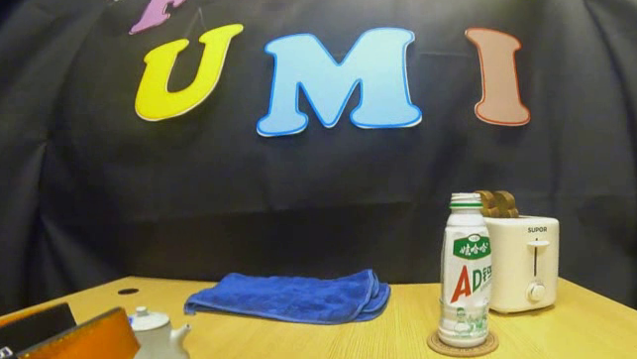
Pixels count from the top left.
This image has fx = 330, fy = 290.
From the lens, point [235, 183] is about 69.2 cm away.
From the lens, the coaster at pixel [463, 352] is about 27.8 cm away.
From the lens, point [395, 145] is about 64.5 cm away.
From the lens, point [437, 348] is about 30.0 cm away.
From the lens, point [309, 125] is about 67.3 cm away.
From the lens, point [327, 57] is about 68.9 cm away.
